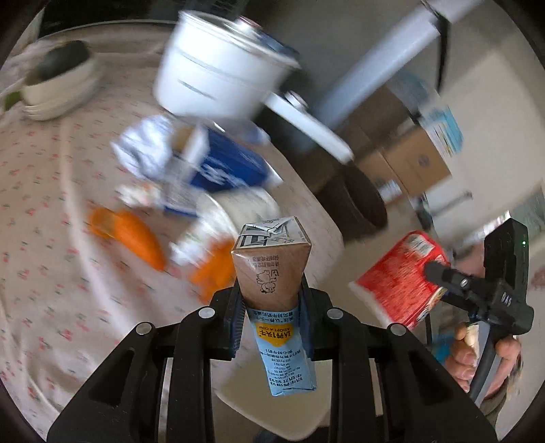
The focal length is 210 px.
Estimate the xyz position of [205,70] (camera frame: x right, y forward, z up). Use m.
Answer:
(-0.096, 0.235, 0.221)

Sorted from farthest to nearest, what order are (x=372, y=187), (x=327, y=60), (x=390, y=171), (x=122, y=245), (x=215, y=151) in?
(x=390, y=171) > (x=372, y=187) > (x=327, y=60) > (x=215, y=151) > (x=122, y=245)

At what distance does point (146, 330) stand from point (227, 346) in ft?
0.114

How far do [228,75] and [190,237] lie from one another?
0.770 ft

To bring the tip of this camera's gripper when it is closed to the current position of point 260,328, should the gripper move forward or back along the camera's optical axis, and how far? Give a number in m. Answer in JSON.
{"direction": "back", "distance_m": 0.029}

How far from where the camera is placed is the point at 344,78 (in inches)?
15.03

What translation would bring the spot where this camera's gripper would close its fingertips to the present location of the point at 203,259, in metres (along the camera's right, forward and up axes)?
(-0.073, 0.086, -0.005)

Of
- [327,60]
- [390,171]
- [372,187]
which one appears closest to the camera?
[327,60]

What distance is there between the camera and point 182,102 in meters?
0.278

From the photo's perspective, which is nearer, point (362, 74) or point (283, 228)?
point (283, 228)

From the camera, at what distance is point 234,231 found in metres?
0.215

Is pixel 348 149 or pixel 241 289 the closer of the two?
pixel 241 289

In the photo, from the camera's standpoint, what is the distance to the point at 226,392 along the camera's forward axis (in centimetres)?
21.5

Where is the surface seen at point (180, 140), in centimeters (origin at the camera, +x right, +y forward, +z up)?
(-14.7, 29.5, 13.2)

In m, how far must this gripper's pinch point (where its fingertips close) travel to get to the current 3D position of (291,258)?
0.046

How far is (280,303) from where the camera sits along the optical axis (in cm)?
9.2

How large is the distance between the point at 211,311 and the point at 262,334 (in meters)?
0.039

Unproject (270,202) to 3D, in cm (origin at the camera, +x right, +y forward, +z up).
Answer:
(-0.1, 26.6, 2.6)

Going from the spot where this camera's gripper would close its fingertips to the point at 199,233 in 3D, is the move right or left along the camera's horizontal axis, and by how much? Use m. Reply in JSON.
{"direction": "left", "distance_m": 0.077}

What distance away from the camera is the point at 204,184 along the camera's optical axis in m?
0.251

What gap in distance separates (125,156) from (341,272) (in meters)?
0.859

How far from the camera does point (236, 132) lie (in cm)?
31.4

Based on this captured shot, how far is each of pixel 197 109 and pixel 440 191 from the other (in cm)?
268.8

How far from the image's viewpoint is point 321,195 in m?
0.657

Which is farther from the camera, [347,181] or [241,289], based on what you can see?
[347,181]

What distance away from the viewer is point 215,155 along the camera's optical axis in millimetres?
227

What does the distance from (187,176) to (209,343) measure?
0.222 metres
